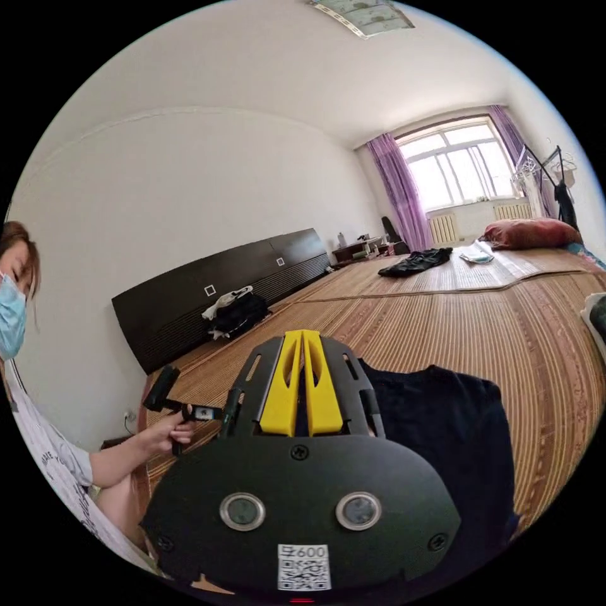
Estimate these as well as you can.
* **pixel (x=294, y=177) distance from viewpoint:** 2.62 metres
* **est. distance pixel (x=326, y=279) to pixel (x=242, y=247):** 1.16 metres
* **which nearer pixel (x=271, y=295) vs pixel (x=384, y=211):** pixel (x=271, y=295)
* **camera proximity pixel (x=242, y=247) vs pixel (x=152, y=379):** pixel (x=152, y=379)
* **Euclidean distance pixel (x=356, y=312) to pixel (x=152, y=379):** 1.65 metres
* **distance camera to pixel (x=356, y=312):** 0.97 metres
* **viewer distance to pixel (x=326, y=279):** 2.33 metres
